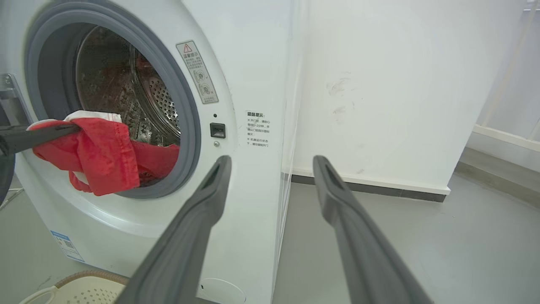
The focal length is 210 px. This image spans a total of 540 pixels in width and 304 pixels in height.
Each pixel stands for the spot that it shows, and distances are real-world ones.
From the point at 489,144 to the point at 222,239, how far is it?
1645mm

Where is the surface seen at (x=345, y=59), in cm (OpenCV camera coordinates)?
(28.5, -33.3, 76.4)

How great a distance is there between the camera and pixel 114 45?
22.94 inches

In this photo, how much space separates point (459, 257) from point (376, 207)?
12.16 inches

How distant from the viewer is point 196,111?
1.005 ft

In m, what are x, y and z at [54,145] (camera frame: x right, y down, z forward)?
(-0.281, -0.005, 0.262)

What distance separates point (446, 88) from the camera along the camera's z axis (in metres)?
0.733

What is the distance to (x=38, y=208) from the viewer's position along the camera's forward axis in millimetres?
488

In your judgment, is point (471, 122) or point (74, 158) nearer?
point (74, 158)

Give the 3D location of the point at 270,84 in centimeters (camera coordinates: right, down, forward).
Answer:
(0.2, -7.7, 24.7)

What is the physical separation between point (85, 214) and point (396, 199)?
43.40 inches

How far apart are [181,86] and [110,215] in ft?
1.212

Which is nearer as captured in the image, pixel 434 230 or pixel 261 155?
pixel 261 155

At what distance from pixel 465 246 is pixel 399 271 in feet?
3.227

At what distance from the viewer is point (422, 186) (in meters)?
0.895

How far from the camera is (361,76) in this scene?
0.776 m

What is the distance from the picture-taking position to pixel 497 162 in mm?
1147

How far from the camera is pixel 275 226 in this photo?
13.77 inches

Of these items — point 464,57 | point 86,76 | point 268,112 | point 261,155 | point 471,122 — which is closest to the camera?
point 268,112

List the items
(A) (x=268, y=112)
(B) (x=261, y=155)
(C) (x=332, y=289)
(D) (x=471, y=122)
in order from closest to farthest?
(A) (x=268, y=112) < (B) (x=261, y=155) < (C) (x=332, y=289) < (D) (x=471, y=122)

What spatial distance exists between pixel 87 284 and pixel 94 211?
0.162 meters

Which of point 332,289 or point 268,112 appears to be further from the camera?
point 332,289

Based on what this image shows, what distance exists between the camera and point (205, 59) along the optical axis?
267 millimetres
